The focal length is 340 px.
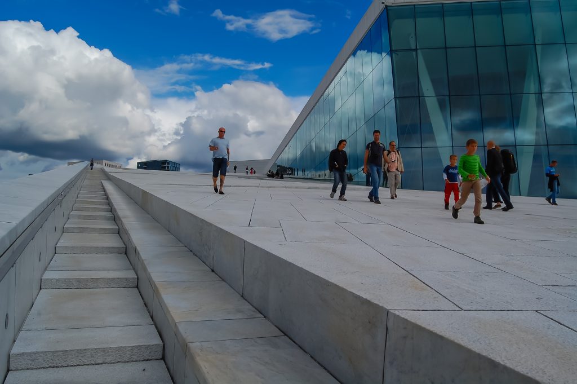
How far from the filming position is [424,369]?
1433 millimetres

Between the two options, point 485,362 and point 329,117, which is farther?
point 329,117

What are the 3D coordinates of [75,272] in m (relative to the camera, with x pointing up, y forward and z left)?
(-0.91, 3.85, 2.42)

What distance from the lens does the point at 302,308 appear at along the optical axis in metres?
2.18

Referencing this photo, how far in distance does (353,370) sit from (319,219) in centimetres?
350

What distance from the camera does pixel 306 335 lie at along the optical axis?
2111 mm

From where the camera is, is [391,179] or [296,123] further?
[296,123]

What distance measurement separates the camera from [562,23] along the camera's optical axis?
18469 millimetres

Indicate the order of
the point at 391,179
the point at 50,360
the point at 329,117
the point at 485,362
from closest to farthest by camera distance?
1. the point at 485,362
2. the point at 50,360
3. the point at 391,179
4. the point at 329,117

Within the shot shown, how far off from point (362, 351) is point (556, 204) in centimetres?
1283

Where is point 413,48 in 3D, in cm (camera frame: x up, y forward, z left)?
(795, 1872, -694)

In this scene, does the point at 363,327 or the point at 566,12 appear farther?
the point at 566,12

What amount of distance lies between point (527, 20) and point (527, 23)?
19 centimetres

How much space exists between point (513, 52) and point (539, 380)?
73.1 ft

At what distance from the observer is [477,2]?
739 inches

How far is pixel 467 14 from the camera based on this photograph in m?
18.8

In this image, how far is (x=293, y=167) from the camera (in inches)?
1698

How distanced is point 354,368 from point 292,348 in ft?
1.63

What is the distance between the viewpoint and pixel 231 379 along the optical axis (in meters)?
1.73

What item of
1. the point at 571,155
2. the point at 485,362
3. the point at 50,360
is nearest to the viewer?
the point at 485,362

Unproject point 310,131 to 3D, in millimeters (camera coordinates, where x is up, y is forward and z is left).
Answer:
(6363, 35375, -2327)

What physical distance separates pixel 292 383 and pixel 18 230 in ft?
6.91

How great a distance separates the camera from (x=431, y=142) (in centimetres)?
1794
